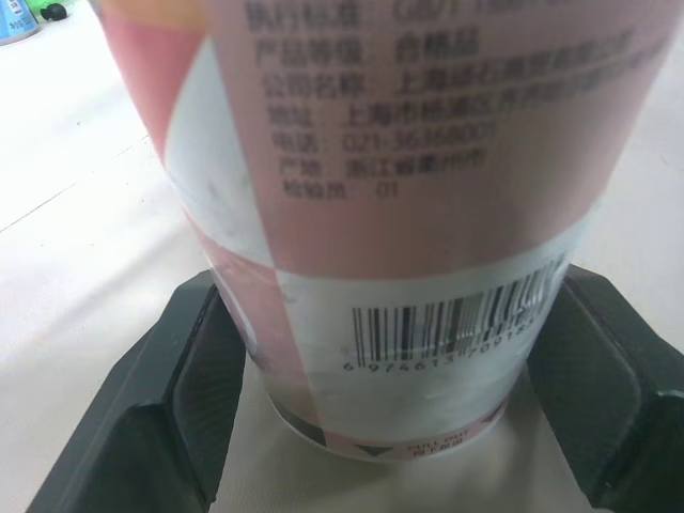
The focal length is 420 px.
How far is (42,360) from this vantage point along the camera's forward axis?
0.113m

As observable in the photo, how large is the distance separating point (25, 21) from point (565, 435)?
0.466 m

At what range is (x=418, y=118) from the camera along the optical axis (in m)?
0.038

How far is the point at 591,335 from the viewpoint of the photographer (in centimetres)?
6.3

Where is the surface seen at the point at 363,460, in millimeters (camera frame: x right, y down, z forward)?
(4, 39, 79)

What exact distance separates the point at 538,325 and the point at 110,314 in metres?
0.114

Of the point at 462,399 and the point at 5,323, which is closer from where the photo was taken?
the point at 462,399

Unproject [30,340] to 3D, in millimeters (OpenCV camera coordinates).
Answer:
(-90, 24, 118)

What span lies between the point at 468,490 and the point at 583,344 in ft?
0.118

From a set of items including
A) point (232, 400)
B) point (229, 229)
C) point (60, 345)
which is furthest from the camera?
point (60, 345)

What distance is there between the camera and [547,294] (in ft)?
0.191

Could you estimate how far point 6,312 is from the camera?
12.7 centimetres

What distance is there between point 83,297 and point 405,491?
10.8 centimetres

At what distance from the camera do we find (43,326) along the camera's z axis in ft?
0.398

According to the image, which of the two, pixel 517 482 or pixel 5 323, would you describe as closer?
pixel 517 482

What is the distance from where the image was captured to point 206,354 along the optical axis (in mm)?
66

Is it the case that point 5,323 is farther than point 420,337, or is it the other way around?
point 5,323

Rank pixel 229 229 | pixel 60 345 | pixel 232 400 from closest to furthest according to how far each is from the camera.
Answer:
pixel 229 229
pixel 232 400
pixel 60 345

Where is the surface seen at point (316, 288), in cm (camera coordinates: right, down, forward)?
(-0.3, 0.4, 5.0)

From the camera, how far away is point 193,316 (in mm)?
66

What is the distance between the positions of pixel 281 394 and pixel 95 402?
0.094ft

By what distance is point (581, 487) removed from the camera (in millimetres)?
67

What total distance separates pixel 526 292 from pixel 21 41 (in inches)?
17.92
